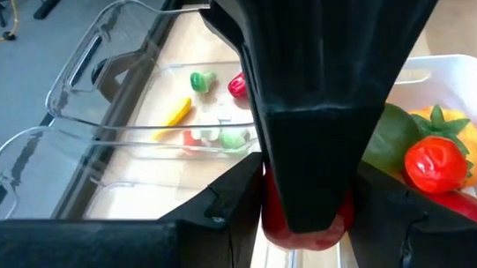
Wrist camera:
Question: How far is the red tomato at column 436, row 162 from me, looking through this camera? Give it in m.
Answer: It's about 0.167 m away.

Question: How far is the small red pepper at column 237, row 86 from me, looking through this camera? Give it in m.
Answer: It's about 0.345 m away.

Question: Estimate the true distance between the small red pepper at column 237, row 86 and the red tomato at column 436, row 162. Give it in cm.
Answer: Just about 23.5 cm.

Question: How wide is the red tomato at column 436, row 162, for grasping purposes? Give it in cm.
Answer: 3.2 cm

